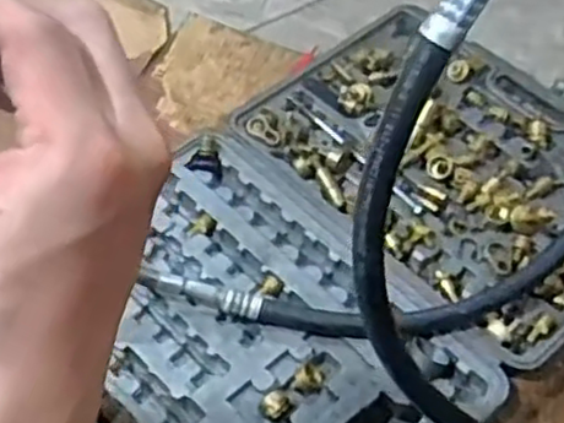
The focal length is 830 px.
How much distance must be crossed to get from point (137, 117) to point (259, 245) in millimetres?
649

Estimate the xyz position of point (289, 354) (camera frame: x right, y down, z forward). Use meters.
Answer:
(0.008, 0.141, 0.816)

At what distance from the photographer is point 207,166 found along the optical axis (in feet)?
3.15

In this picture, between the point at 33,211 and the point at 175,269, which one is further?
the point at 175,269

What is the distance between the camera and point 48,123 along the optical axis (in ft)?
0.78

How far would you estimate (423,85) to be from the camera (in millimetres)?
436

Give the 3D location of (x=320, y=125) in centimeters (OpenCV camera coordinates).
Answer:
(4.5, -10.2, 100.8)

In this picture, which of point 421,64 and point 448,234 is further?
point 448,234

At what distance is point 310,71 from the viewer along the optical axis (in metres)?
1.07

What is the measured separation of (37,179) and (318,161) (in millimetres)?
744

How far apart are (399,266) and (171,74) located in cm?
41.2

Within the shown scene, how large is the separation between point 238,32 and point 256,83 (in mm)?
101

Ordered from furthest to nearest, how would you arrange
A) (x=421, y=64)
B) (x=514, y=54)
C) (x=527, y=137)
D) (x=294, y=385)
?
(x=514, y=54)
(x=527, y=137)
(x=294, y=385)
(x=421, y=64)

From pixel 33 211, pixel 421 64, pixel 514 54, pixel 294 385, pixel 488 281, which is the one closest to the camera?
pixel 33 211

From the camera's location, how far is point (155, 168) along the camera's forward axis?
262mm

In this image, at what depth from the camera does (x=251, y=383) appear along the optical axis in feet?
2.60

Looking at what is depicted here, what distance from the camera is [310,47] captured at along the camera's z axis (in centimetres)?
116.6

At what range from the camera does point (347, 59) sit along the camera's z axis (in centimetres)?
108.5

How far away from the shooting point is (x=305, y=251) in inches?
35.95

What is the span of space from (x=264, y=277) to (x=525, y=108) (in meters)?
0.42

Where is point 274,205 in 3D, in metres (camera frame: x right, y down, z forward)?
(-0.010, -0.007, 0.942)

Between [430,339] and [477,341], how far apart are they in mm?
46
